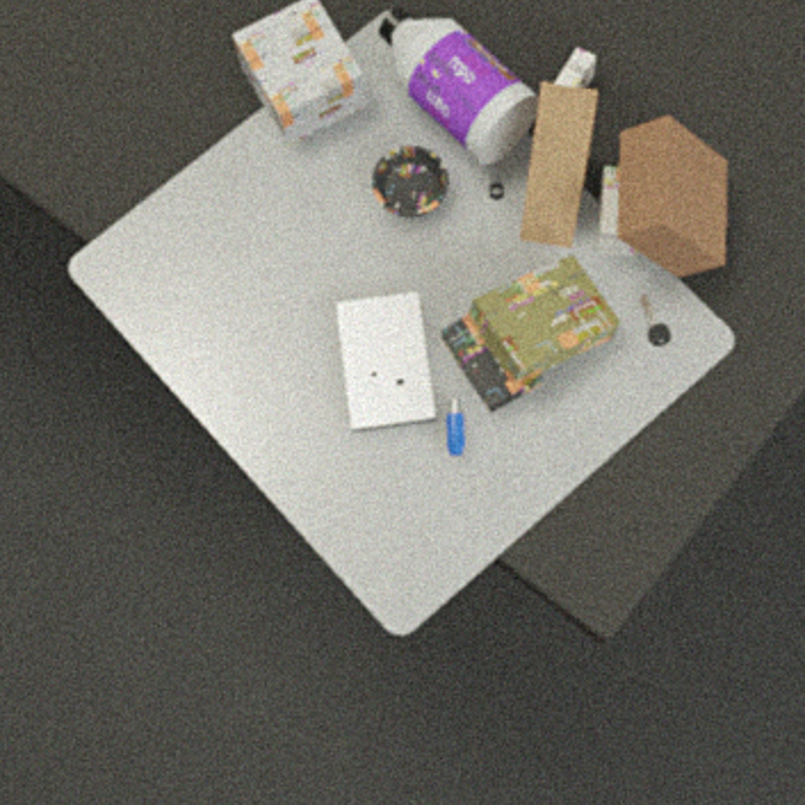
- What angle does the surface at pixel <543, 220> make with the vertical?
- around 40°
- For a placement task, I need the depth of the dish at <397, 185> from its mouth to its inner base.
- around 1.3 cm
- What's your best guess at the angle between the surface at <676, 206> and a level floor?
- around 48°
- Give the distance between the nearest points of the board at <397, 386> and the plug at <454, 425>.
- around 0.8 cm
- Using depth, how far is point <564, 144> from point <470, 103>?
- around 8.2 cm
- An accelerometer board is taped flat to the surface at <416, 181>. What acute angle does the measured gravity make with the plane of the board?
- around 90°
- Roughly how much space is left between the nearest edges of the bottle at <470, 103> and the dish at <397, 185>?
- around 1.9 cm
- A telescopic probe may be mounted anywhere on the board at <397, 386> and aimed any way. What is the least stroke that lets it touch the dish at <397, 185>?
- around 6.4 cm
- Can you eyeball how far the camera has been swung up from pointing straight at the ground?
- around 20°
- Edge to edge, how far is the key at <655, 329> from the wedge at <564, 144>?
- around 7.0 cm
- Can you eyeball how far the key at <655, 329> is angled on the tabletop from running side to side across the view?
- around 72°
